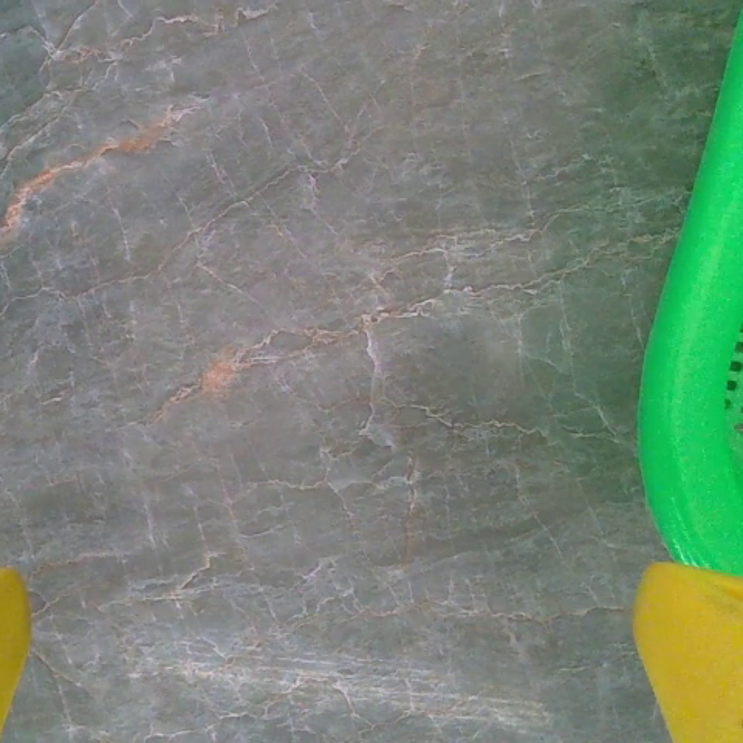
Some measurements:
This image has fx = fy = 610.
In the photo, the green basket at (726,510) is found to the right of the gripper.
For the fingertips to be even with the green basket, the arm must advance 2.9 centimeters.
